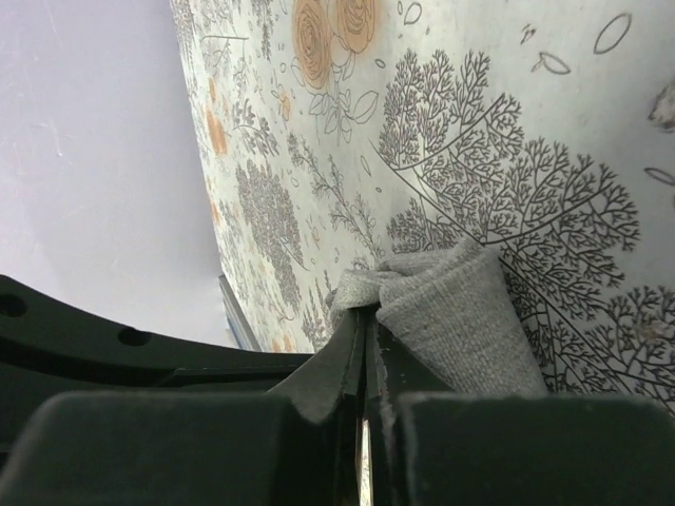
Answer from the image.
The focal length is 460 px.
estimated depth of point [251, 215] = 37.2 cm
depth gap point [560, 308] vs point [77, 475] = 6.6 cm
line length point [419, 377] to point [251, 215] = 30.4 cm
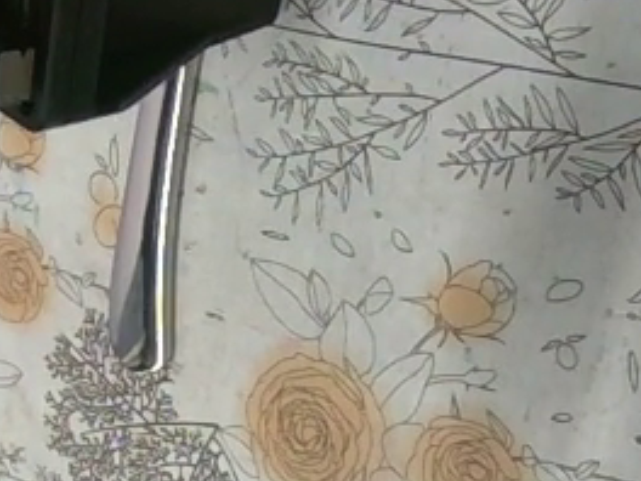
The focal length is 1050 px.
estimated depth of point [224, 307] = 26.7 cm
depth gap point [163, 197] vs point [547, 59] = 5.9 cm
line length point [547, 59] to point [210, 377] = 11.8 cm
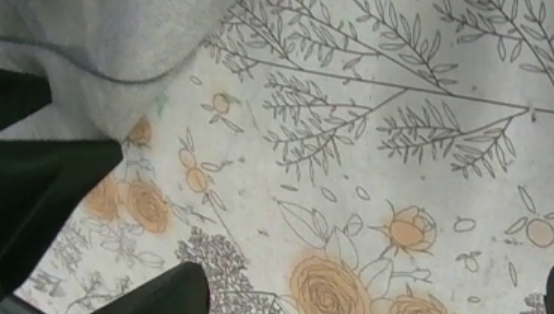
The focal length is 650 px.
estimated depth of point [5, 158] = 23.3 cm
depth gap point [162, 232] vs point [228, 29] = 7.1 cm
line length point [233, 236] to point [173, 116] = 5.6 cm
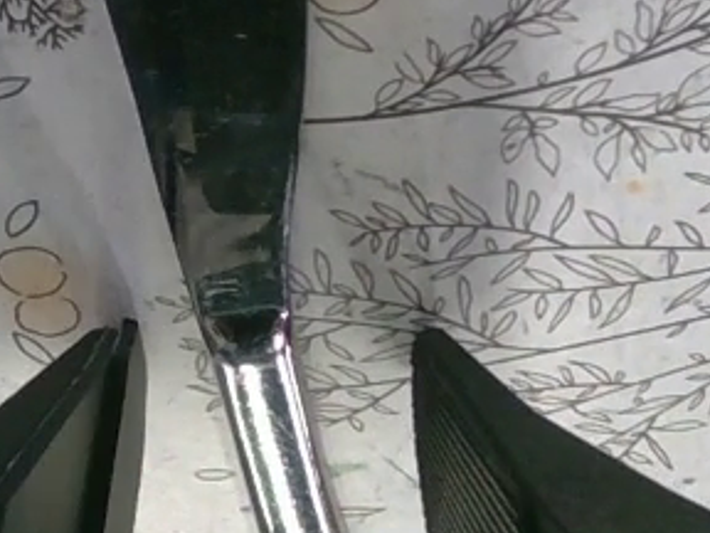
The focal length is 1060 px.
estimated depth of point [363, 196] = 13.4 cm
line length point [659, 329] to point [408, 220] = 4.2 cm
